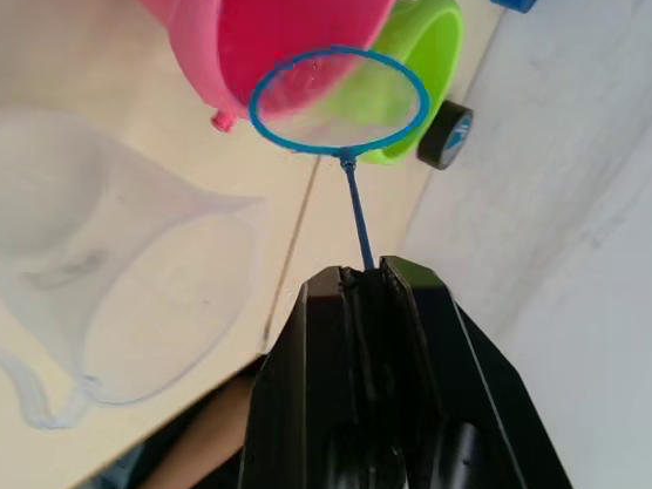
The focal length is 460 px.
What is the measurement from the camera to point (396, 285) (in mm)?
75

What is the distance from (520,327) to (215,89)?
671mm

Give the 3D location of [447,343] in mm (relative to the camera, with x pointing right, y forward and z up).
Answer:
(17, 63, -14)

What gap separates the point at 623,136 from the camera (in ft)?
1.910

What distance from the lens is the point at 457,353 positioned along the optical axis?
0.062 m

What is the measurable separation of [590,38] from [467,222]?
28.8 centimetres

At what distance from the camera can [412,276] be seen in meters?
0.076

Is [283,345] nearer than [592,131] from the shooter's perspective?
Yes

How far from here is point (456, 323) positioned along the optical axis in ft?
0.216

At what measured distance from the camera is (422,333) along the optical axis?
63 millimetres

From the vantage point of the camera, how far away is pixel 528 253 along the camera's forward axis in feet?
2.245

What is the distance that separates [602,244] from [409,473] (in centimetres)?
67.4

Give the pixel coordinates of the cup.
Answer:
(96, 282)

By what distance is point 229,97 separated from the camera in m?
0.180

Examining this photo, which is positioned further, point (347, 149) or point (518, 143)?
point (518, 143)

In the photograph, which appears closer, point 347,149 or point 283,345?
point 283,345

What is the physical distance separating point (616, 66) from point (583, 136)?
9.0 cm

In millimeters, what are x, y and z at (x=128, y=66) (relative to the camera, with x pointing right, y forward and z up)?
(-89, 207, 80)
